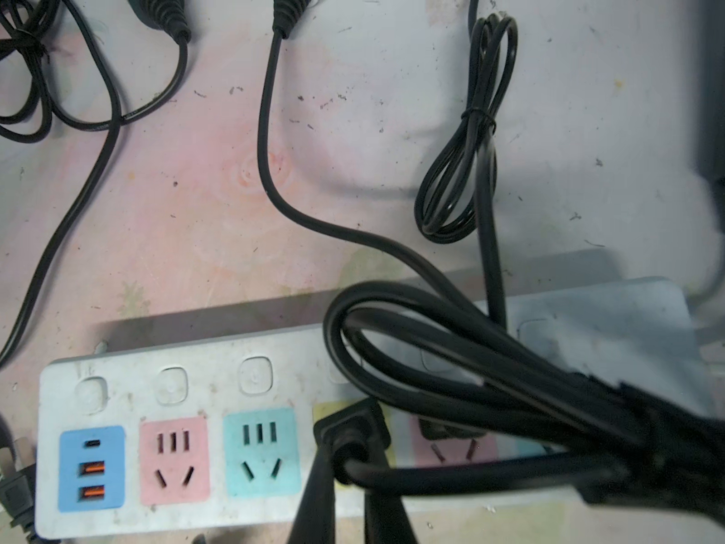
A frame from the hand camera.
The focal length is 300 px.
Query: Along the viewing direction, how far away is the spot at (139,507)?
a: 10.8 in b: 23.7 in c: 5.0 in d: 51.8 in
Result: c
Query: Quick check: how far is the spot at (240,80) from the spot at (560,506)?
a: 52.6 in b: 11.3 in c: 113.6 in d: 24.4 in
Result: b
Query: Depth of the spot at (560,506) from the viewer?
a: 5.9 in b: 4.0 in c: 2.7 in d: 8.7 in
Result: a
Query: In this picture, how far from the camera is the spot at (240,80)?
a: 16.9 in b: 7.8 in c: 36.2 in
Result: b
Query: what depth is the spot at (526,285) at
a: 6.6 in b: 3.4 in
Result: a
